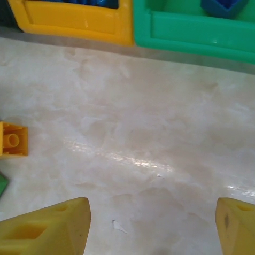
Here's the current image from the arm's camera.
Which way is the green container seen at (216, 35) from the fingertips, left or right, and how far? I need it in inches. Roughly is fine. To be in line with the green container seen at (216, 35), the fingertips should slide 2 inches to the right.
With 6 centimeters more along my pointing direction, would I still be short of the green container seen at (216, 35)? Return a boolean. true
